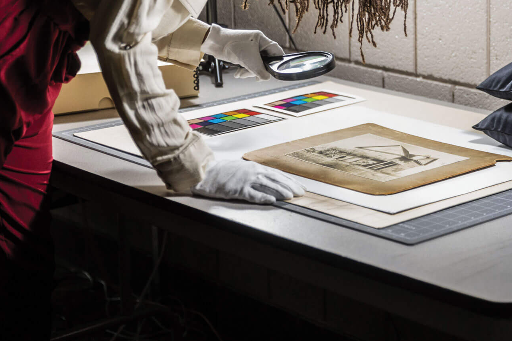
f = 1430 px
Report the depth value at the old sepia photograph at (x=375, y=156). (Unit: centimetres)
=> 260.8
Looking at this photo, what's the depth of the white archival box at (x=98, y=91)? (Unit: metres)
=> 2.966
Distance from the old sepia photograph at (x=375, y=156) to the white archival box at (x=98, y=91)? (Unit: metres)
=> 0.685
